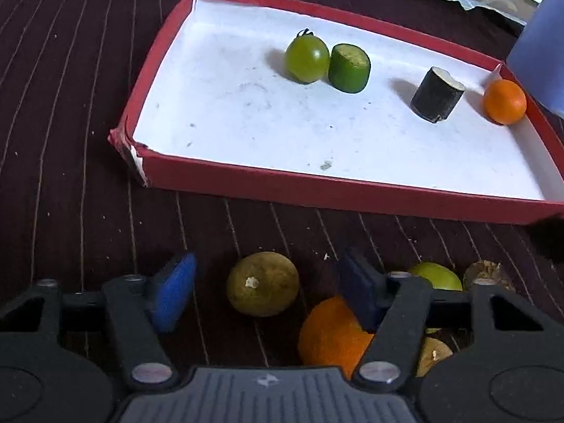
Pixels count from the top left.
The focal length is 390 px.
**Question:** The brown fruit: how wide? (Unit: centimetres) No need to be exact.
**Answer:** 3

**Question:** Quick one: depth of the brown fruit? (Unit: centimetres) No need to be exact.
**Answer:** 15

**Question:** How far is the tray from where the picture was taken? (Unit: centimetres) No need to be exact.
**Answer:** 18

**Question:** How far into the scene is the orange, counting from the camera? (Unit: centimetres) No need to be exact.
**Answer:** 13

